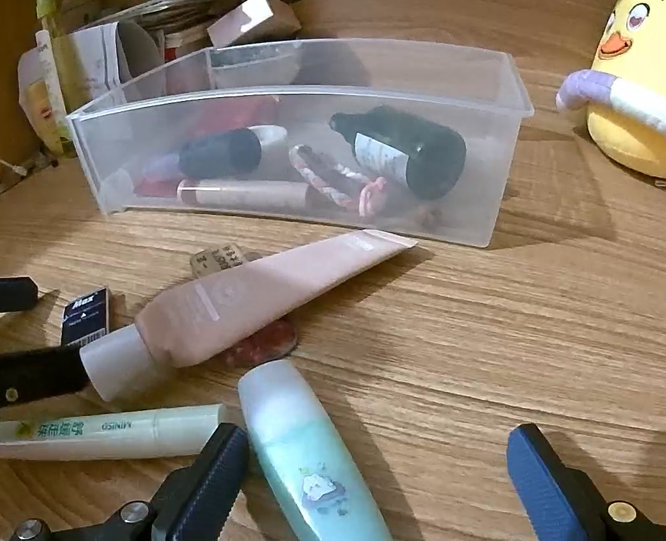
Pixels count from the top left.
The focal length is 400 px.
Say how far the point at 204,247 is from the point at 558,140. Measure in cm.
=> About 29.5 cm apart.
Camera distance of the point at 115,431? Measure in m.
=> 0.108 m.
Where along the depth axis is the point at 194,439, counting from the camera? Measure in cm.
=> 10.9 cm or so.
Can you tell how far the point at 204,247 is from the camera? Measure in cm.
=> It's 20.6 cm away.
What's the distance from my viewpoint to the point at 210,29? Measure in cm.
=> Estimated at 35.2 cm.
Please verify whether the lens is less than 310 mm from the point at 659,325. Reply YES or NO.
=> YES.
